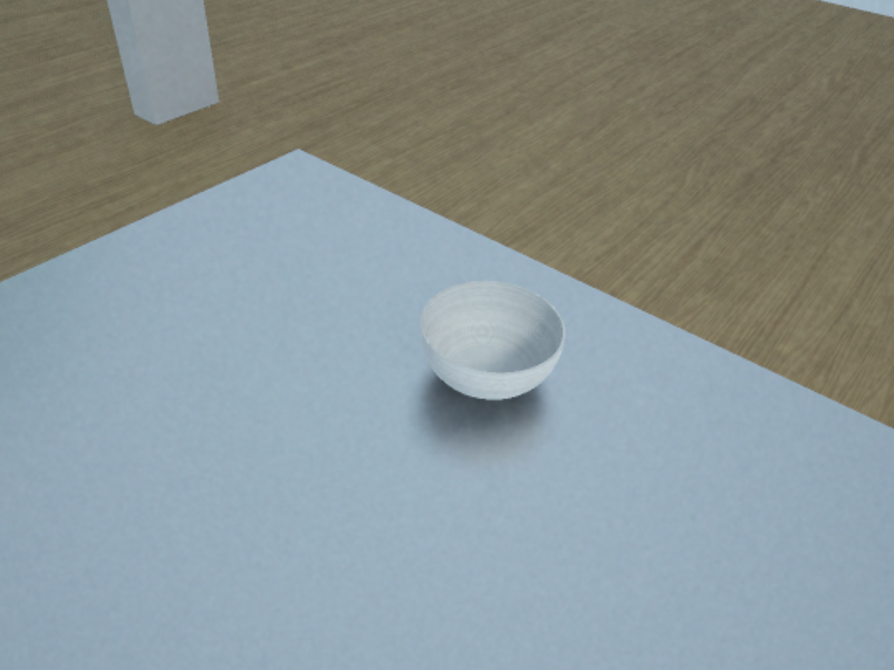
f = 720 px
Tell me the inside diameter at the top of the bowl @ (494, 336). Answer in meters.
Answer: 0.116 m.
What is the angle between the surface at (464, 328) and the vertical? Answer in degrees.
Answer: 41 deg.
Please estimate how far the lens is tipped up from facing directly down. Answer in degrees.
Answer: 49 deg.
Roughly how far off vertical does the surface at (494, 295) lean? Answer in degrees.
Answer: 7 deg.
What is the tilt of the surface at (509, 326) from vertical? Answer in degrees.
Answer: 37 deg.
